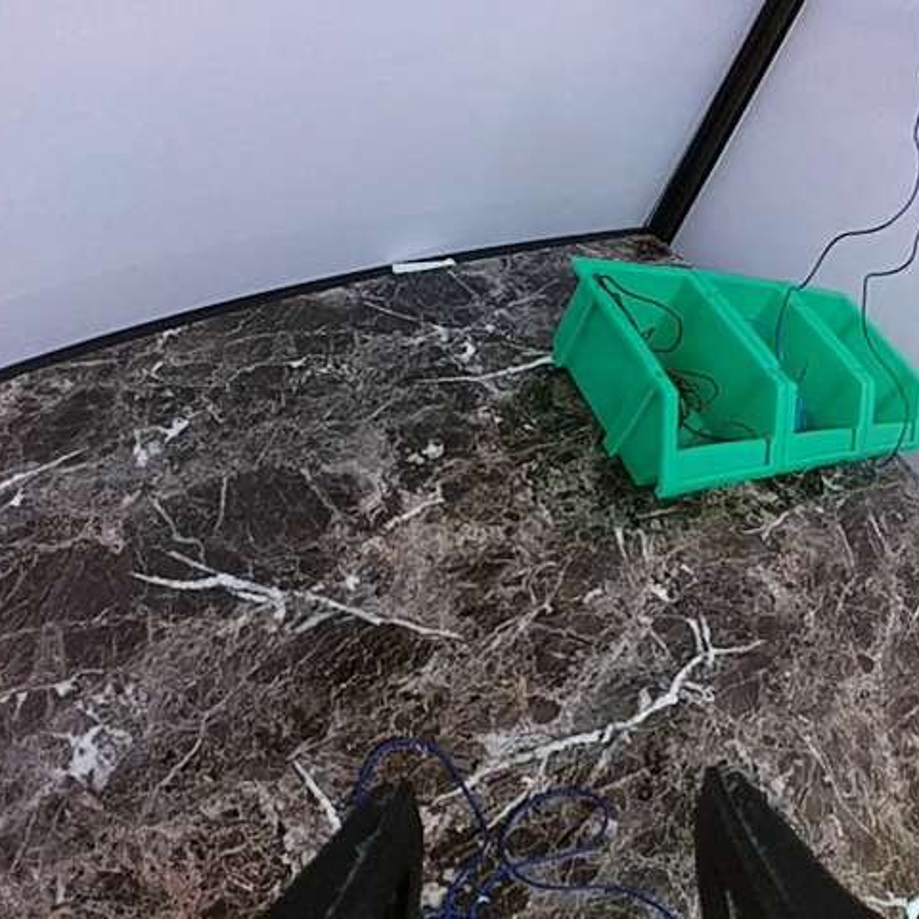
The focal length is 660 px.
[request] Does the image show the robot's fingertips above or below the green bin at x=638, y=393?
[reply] Below
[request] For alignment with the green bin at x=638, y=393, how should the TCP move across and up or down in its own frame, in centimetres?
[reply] Right 5.5 centimetres and down 4.2 centimetres
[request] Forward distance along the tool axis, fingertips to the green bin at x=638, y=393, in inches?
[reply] 13.3 inches
